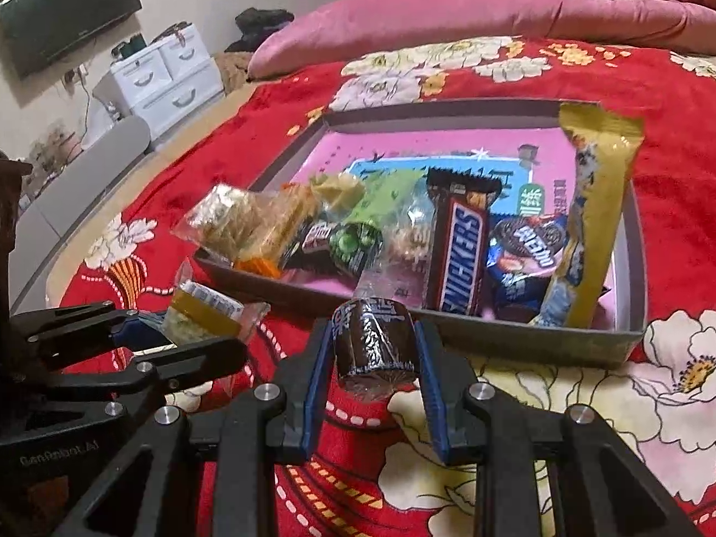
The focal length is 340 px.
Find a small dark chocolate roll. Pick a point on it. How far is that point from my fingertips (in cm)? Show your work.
Where the fingertips would meet: at (378, 334), depth ≈ 12.9 cm
Small dark chocolate roll: at (377, 345), depth ≈ 10.0 cm
Forward = object depth - fingertip depth = 10.0 - 12.9 = -2.9 cm
Right of the fingertips ≈ -0.1 cm
Down from the fingertips ≈ -0.4 cm
Straight-line distance = √(forward² + right² + down²) = √((-2.9)² + (-0.1)² + (-0.4)²) = 2.9 cm
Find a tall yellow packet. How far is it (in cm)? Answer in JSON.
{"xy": [591, 208], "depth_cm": 10.9}
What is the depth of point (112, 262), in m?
0.329
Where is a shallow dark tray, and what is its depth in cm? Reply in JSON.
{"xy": [556, 340], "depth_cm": 12.8}
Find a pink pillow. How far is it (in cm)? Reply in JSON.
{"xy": [435, 16], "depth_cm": 54.9}
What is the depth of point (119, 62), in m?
0.969
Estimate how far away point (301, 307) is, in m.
0.207
